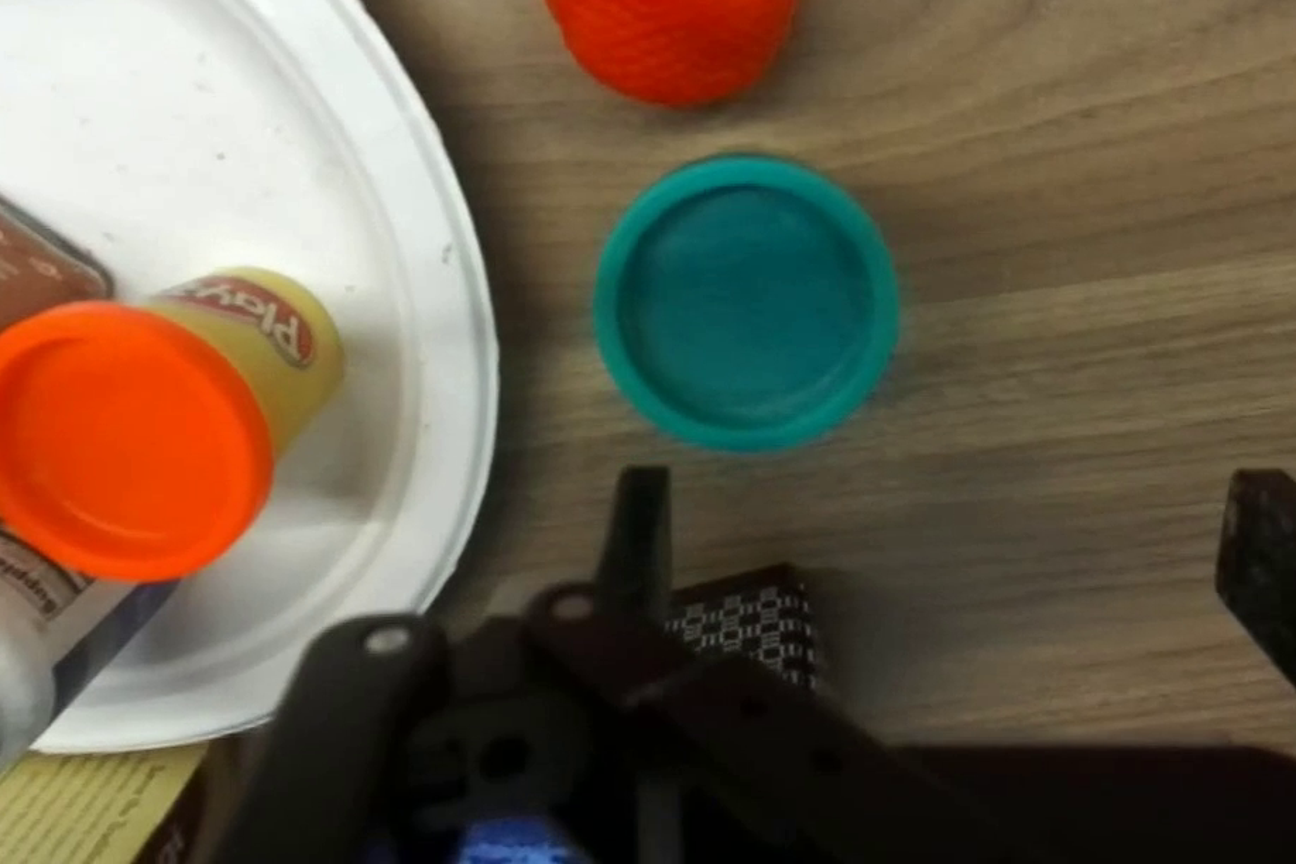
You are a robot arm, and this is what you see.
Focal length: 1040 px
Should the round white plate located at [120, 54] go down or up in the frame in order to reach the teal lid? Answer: Down
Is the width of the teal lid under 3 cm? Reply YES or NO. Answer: NO
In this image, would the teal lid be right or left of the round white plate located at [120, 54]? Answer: Right
